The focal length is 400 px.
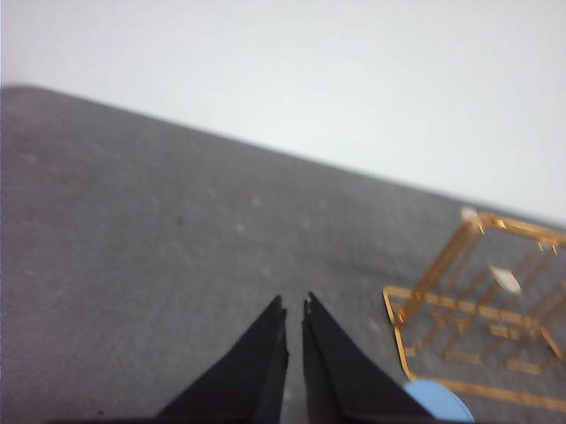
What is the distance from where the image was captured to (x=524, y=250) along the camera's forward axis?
720 mm

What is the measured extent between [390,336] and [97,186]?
40.6cm

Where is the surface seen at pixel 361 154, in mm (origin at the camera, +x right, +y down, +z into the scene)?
(128, -110, 769)

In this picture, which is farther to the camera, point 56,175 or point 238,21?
point 238,21

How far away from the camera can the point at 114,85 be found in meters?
0.687

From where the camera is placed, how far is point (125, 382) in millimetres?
331

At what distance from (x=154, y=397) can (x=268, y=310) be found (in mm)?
269

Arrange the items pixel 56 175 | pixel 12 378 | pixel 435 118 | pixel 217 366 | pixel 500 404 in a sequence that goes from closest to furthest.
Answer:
pixel 217 366
pixel 12 378
pixel 500 404
pixel 56 175
pixel 435 118

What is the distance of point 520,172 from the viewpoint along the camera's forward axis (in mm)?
798

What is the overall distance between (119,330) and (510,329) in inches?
18.73

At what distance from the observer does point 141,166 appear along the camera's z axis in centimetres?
58.1

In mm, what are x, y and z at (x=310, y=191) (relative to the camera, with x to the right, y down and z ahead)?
(27, -34, 670)

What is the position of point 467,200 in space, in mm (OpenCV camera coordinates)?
(354, -22, 827)

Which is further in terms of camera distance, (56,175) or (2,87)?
(2,87)

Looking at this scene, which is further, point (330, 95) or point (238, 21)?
point (330, 95)

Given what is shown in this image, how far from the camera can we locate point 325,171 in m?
0.746

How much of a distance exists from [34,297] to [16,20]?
50.0 cm

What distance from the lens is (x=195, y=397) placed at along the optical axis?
74 mm

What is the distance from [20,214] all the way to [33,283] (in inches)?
4.16

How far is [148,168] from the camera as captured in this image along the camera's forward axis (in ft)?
1.914

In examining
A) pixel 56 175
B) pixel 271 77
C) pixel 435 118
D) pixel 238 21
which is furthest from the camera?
pixel 435 118

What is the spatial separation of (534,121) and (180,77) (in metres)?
0.635

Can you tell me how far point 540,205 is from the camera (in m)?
0.844
